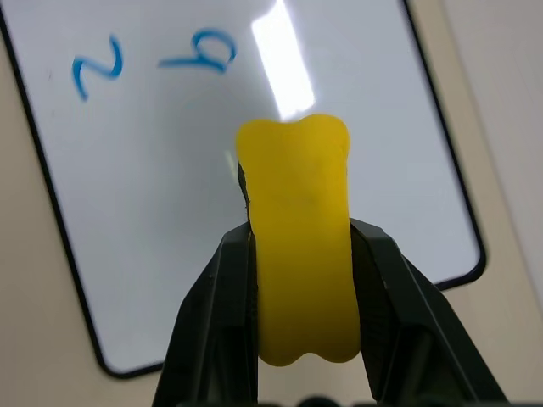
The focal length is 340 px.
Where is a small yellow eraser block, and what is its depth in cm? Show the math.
Pixel: (293, 163)
Opposite edges: (291, 123), (306, 352)
Size in pixels = sqrt((306 - 291)**2 + (352 - 123)**2) = 229 px
Actual size ~ 5.6 cm
Distance = focal length * actual size / size in pixels = 340 * 5.6 / 229 = 8.3 cm
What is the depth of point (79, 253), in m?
0.183
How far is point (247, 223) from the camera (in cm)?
8.8
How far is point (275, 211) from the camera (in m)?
0.082
